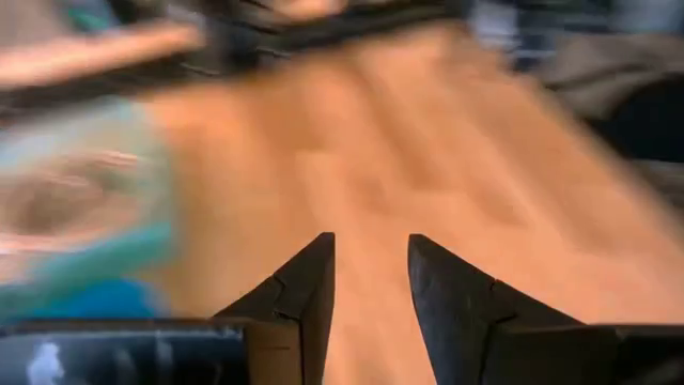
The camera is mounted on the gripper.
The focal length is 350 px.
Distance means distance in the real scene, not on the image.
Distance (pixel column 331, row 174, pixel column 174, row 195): 7.1 in.
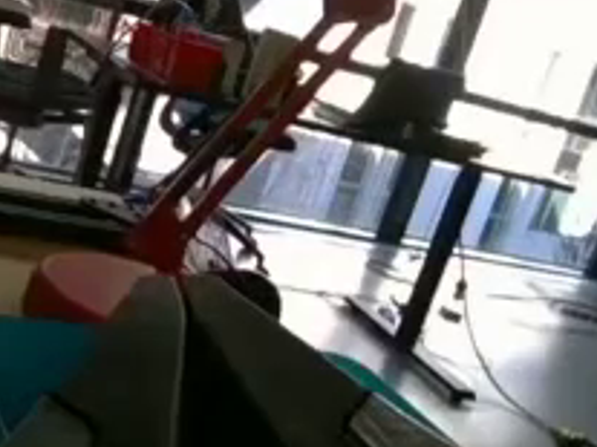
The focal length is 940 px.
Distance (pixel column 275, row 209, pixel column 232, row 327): 173.4 in.
